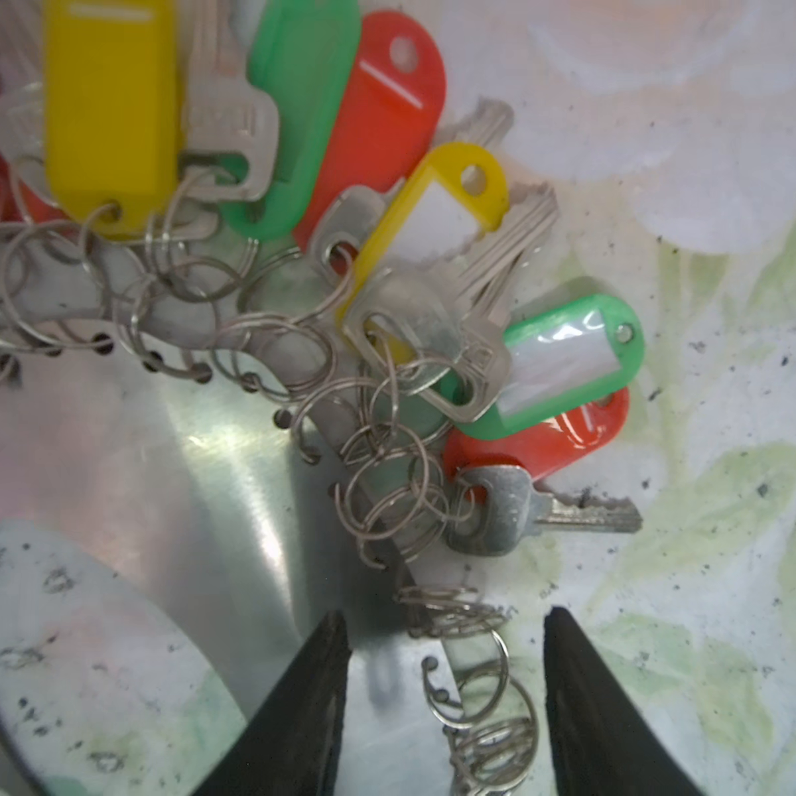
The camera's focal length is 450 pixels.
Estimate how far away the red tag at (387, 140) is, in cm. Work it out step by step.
Real size ≈ 1.9 cm
Edges: (335, 124), (425, 153)
Apparent size = √((425 − 335)² + (153 − 124)²) = 95 px
Depth = focal length × real size ÷ apparent size = 450 × 1.9 ÷ 95 = 9.0 cm
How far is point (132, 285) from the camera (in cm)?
9.3
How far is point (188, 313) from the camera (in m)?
0.10
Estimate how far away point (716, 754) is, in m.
0.14
